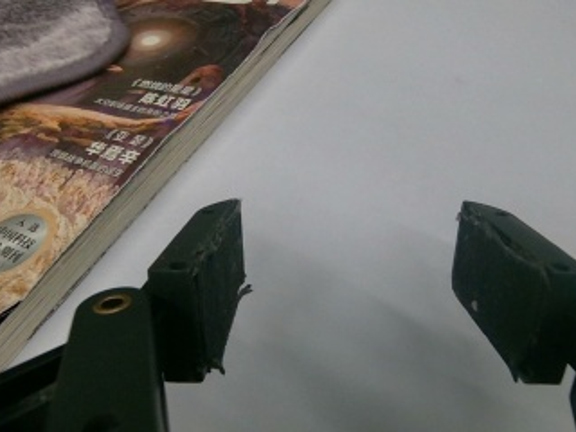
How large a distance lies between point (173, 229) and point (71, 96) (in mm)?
92

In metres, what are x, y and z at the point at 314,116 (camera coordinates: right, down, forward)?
(0.012, -0.045, 0.175)

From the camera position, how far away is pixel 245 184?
153 mm

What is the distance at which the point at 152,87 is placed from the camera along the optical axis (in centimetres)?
18.1

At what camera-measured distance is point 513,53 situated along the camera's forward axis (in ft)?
0.647

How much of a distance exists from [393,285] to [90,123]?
139 mm

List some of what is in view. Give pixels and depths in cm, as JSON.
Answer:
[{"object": "magazine", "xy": [72, 180], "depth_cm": 14.9}, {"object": "towel", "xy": [17, 40], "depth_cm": 21.7}]

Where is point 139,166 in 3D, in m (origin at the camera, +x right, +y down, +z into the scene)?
(-0.054, -0.018, 0.148)

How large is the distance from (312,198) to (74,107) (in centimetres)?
11.5

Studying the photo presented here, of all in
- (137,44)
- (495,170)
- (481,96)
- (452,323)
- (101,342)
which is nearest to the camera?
(101,342)

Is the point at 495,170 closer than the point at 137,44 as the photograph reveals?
Yes

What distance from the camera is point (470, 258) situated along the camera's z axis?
89 mm

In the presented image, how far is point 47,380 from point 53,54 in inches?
7.64

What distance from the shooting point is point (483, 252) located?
0.083 metres

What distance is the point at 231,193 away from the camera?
0.151 metres

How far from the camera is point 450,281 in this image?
0.122m

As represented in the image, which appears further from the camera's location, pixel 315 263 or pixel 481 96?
pixel 481 96

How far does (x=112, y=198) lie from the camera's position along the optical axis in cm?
13.9
